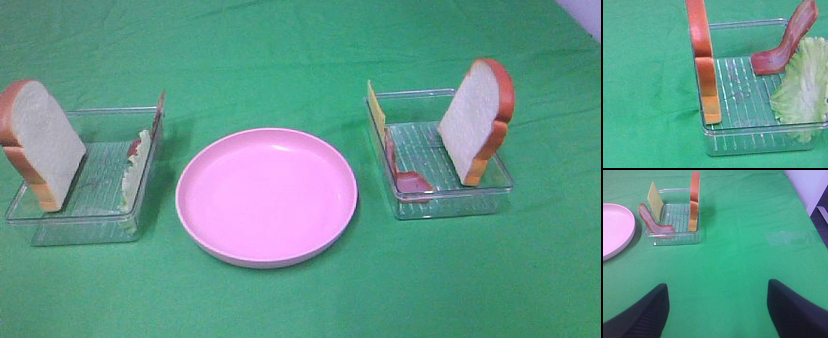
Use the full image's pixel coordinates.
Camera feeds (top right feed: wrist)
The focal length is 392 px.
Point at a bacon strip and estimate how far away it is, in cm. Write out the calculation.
Location: (786, 40)
Edges: (756, 74), (817, 8)
Apparent size = √((817 - 756)² + (74 - 8)²) = 90 px
True size ≈ 10.9 cm
Depth = focal length × true size / apparent size = 392 × 10.9 / 90 = 47.5 cm
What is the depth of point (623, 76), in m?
0.541
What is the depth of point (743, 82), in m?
0.521
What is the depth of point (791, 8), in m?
0.628
